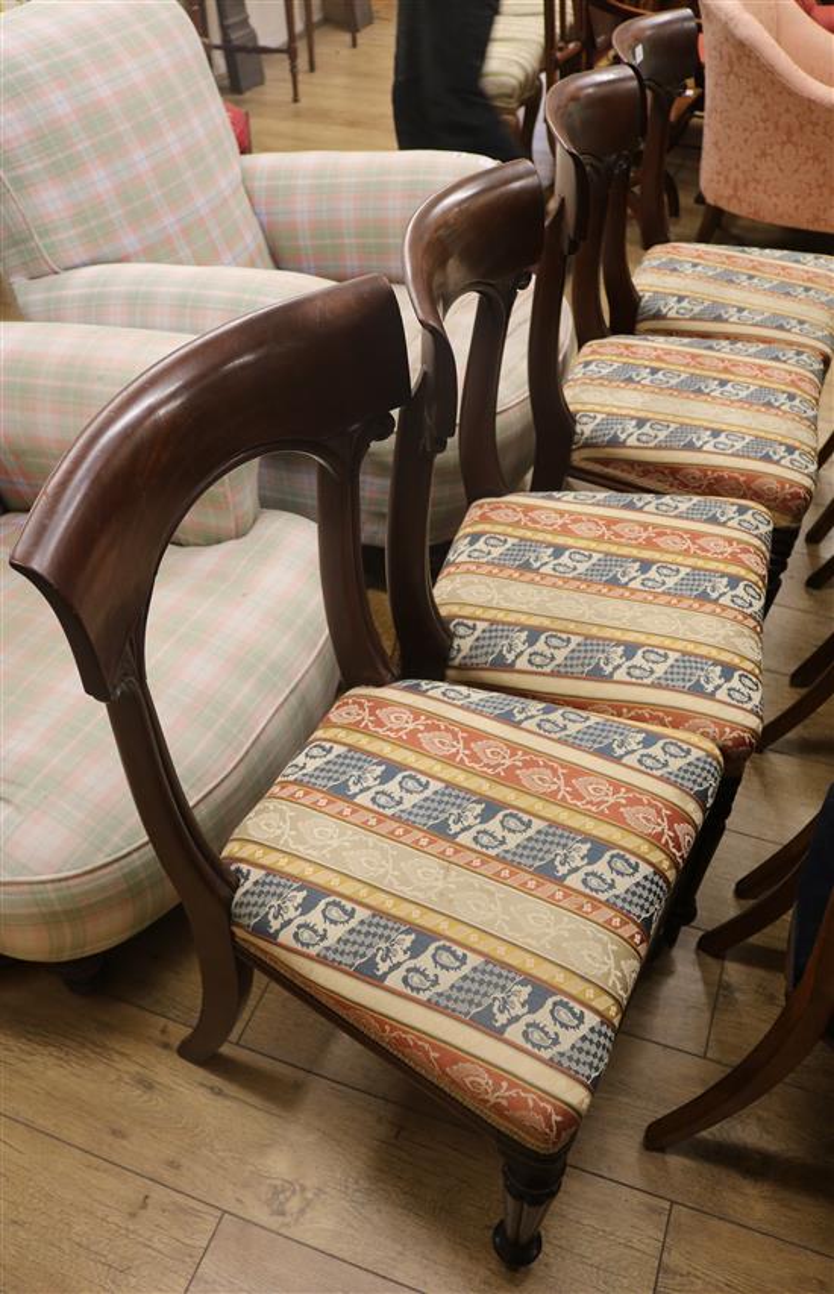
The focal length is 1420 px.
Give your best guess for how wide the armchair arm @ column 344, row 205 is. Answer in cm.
19.3 centimeters.
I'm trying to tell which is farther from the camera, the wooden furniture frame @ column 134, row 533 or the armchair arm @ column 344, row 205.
The armchair arm.
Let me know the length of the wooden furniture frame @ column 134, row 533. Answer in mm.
855 millimeters.
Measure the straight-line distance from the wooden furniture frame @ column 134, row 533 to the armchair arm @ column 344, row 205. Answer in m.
1.263 meters.
